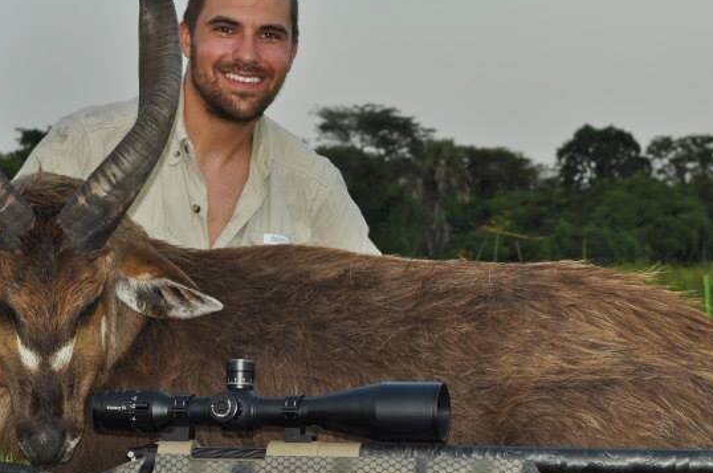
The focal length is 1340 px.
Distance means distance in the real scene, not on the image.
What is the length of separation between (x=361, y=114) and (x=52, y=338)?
47412 mm

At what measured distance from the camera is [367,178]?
42.4 meters

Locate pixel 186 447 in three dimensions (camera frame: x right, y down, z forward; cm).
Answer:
(-56, 70, 450)

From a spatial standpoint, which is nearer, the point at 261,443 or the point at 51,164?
the point at 261,443

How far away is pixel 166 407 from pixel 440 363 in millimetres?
1249

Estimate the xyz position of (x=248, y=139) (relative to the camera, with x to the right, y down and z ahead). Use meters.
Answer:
(-0.64, -0.57, 7.92)

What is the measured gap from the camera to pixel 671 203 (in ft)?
133

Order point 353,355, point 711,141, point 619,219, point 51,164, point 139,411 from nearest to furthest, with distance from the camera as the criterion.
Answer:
1. point 139,411
2. point 353,355
3. point 51,164
4. point 619,219
5. point 711,141

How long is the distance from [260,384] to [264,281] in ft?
1.62

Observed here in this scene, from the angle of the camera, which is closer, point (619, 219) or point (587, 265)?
point (587, 265)

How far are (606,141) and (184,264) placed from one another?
174 feet

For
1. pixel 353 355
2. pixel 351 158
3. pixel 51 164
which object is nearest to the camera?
pixel 353 355

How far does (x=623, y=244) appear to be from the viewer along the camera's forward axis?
34.7 m

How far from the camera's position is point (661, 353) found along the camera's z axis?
210 inches

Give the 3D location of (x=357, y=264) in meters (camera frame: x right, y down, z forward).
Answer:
(0.00, 0.12, 5.74)

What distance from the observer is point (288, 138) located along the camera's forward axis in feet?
26.7

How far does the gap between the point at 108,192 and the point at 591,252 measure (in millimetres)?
30212

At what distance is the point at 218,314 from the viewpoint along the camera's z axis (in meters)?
5.63

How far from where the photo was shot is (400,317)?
5.46 m

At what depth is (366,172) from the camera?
43570 mm

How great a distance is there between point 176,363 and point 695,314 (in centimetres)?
215

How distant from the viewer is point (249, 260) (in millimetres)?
5814
